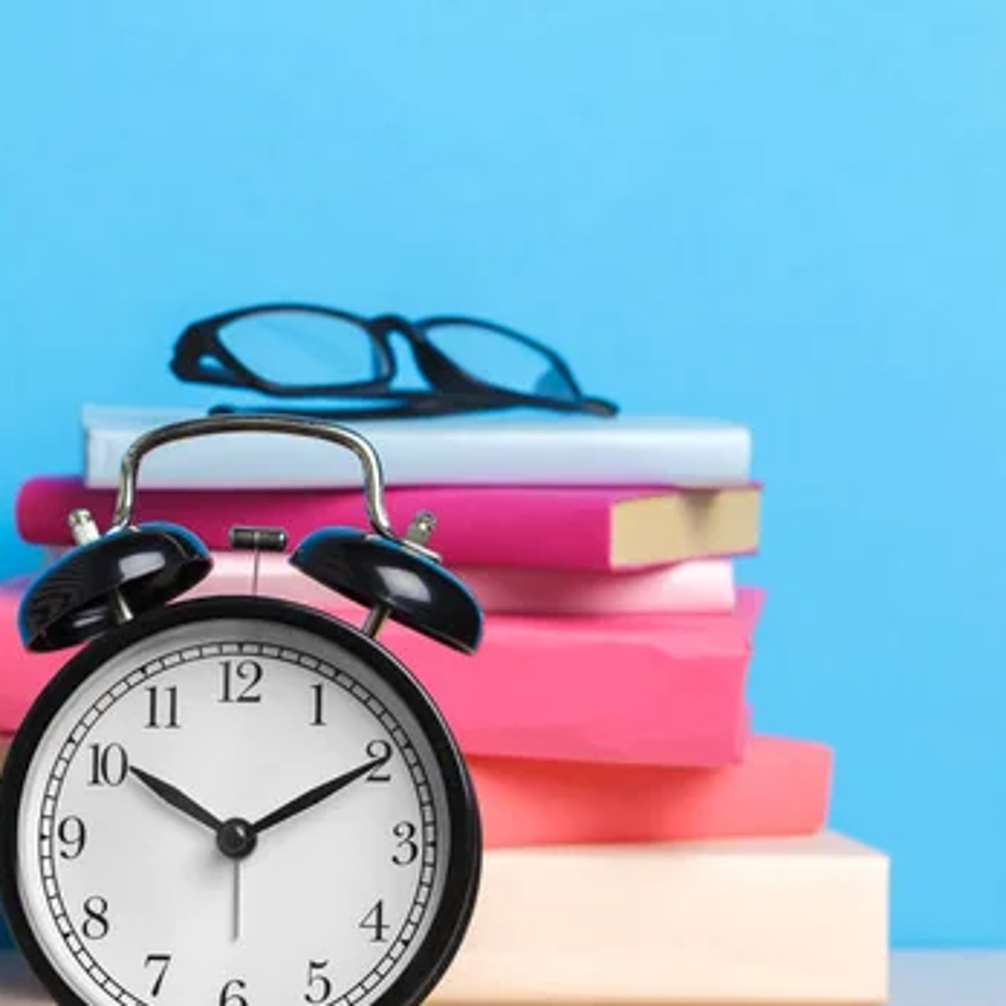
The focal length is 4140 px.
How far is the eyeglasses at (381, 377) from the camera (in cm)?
102.0
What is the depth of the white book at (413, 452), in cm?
96.6
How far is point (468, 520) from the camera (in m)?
0.964
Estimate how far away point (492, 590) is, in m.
0.969
